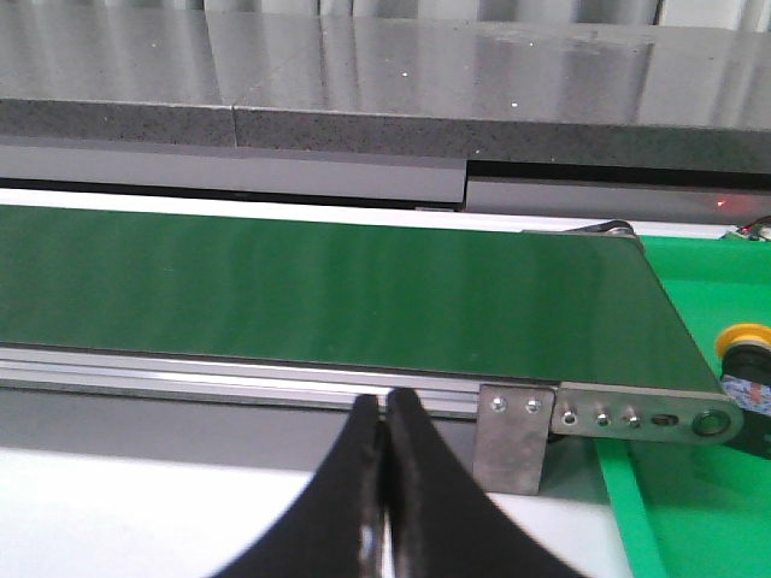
Edge to edge, the metal bracket at pixel (517, 438) spans 3.3 centimeters.
Depth comparison of the button at pixel (747, 359) and the green tray at pixel (692, 506): the farther is the button.
In this photo, of the green conveyor belt at pixel (313, 289) and the metal bracket at pixel (517, 438), the more distant one is the green conveyor belt.
